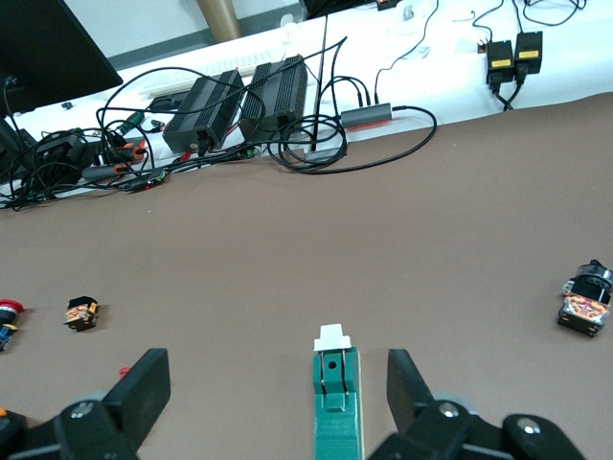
the depth at the green switch at 337,403? (in inches)
Answer:
About 14.2 inches.
the depth at pixel 488,385? (in inches)
Answer:
About 14.5 inches.
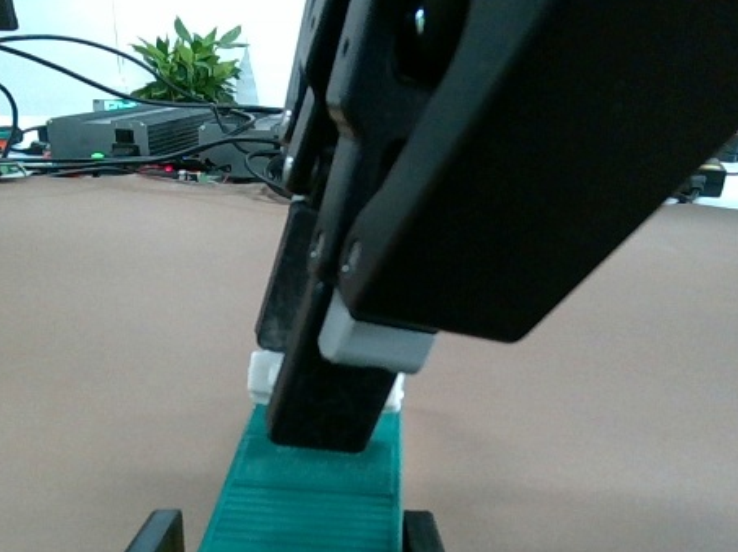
the depth at pixel 72,399? (in inches)
Answer:
About 9.4 inches.
the depth at the switch at 302,500? (in inches)
Answer:
About 5.6 inches.
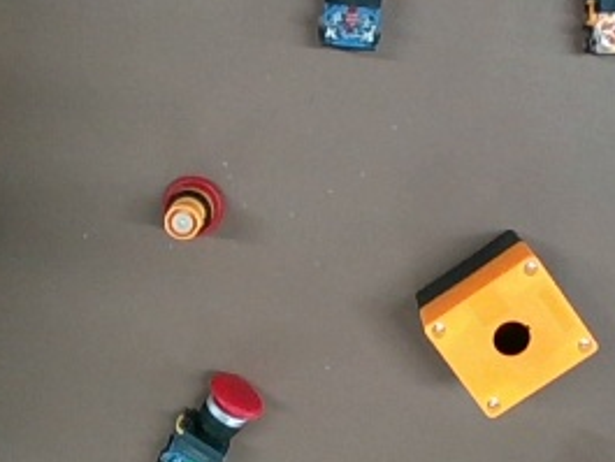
the depth at the red push button at 203,435? (in inches)
Answer:
About 23.5 inches.
the depth at pixel 404,428? (in inches)
Answer:
About 24.0 inches.
